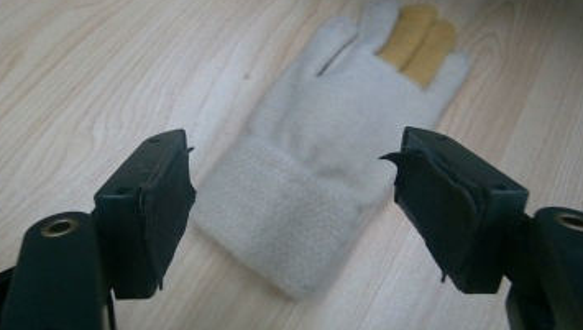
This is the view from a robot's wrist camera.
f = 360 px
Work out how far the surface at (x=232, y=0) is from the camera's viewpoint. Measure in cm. 24.0 centimetres.
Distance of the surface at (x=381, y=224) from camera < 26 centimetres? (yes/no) Yes.
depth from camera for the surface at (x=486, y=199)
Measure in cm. 7.3 centimetres.
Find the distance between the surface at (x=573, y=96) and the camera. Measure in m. 0.242 metres.
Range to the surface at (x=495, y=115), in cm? 22.8 centimetres.
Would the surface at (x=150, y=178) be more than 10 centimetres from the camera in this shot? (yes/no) No.
